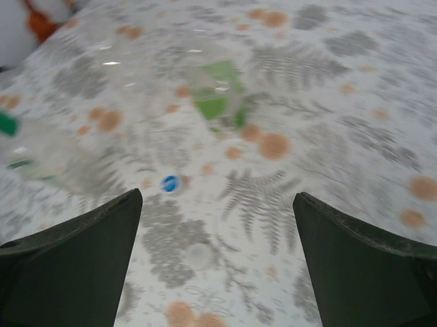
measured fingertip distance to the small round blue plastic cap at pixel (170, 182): 0.228 meters
